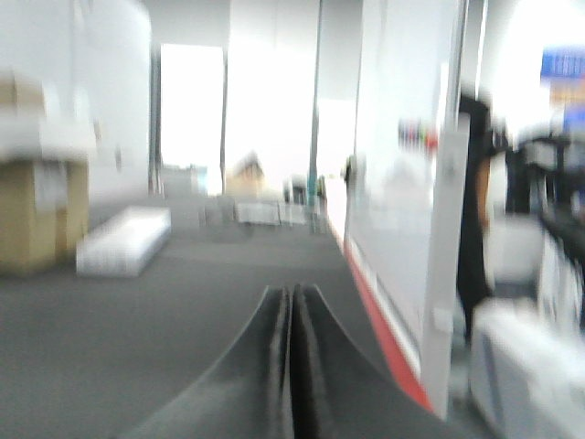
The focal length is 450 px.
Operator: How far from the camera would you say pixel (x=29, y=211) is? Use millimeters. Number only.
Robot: 965
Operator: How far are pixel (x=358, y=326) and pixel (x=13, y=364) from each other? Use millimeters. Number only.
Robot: 472
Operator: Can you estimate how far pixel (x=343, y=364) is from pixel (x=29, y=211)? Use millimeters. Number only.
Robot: 1049
